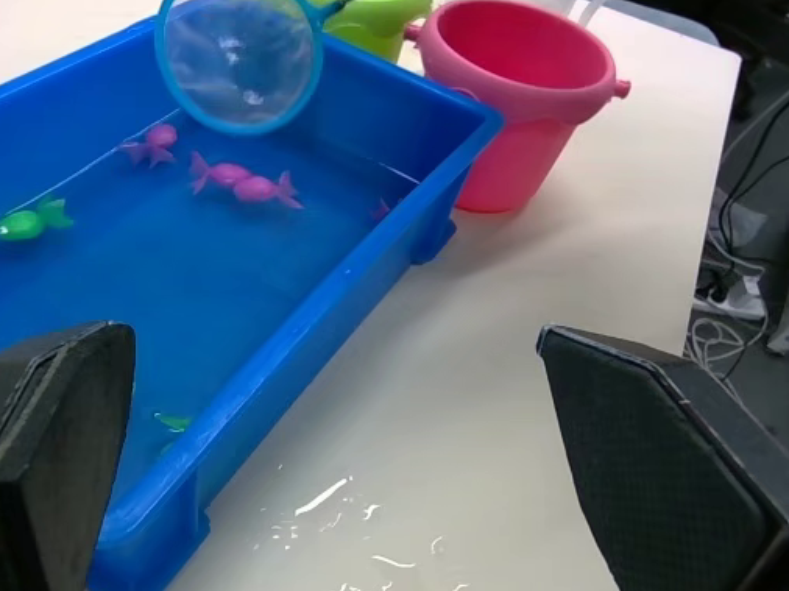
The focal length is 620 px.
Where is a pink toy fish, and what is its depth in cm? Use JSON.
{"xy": [253, 189], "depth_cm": 34.4}
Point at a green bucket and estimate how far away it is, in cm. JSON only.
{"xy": [370, 22], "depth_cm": 34.9}
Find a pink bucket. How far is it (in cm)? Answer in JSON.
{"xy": [516, 56], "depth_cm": 38.7}
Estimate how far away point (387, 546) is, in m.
0.25
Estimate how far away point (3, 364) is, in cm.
7.1
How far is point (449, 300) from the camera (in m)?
0.33
